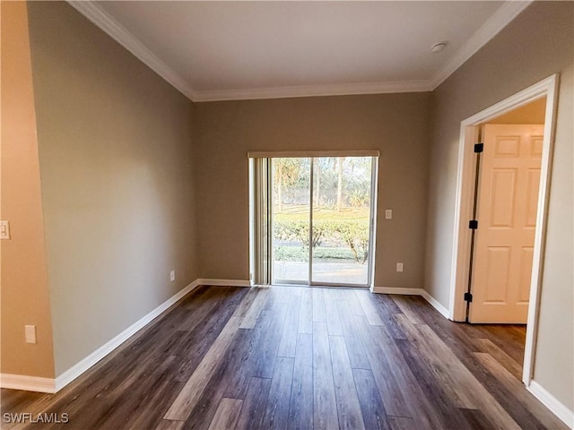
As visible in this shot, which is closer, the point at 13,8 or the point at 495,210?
the point at 13,8

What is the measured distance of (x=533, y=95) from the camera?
175cm

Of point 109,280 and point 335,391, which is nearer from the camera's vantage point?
point 335,391

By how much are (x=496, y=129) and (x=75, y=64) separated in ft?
12.0

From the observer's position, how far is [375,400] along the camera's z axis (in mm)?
1686

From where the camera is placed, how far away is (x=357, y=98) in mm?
3357

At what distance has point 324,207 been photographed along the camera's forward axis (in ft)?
12.1

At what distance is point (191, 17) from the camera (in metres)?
2.02

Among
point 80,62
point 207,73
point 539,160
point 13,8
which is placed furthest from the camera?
point 207,73

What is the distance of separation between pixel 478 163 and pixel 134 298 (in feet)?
12.2

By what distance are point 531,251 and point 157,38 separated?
13.7ft

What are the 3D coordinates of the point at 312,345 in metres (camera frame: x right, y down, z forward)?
(0.23, 1.20, 2.31)

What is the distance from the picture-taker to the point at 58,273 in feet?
5.74

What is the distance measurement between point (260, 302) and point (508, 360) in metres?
2.47

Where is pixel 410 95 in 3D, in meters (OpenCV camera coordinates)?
(1.61, -1.56, 3.28)

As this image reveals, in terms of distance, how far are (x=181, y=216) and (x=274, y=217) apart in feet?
4.29

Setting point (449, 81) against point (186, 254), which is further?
point (186, 254)

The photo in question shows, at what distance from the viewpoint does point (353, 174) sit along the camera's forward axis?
143 inches

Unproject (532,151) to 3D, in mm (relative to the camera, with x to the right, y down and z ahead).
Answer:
(2412, -622, 2477)

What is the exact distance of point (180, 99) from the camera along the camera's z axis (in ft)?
10.8

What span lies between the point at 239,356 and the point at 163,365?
0.60 m

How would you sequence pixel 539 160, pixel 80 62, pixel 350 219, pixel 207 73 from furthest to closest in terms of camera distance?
pixel 350 219 > pixel 207 73 > pixel 539 160 > pixel 80 62

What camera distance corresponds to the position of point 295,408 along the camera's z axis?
1615 mm
